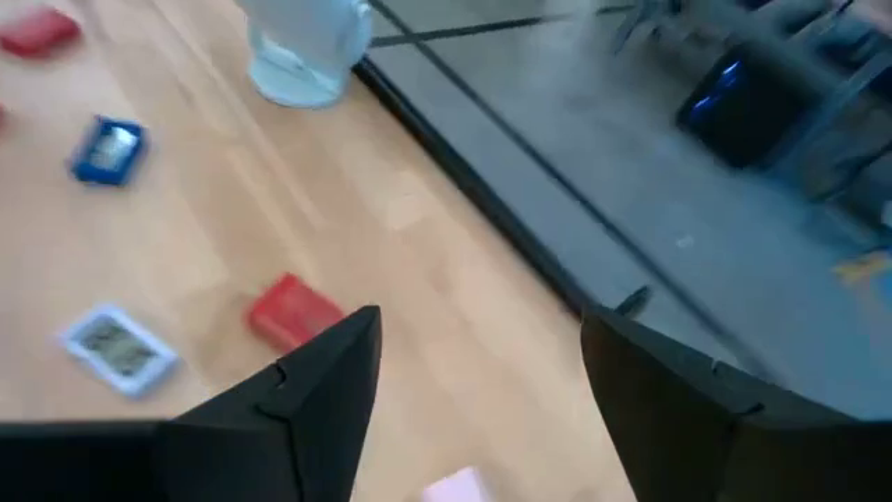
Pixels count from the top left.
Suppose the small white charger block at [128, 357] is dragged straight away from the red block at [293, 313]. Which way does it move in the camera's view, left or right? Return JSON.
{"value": "left"}
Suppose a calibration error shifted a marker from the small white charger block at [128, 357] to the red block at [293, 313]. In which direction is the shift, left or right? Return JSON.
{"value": "right"}
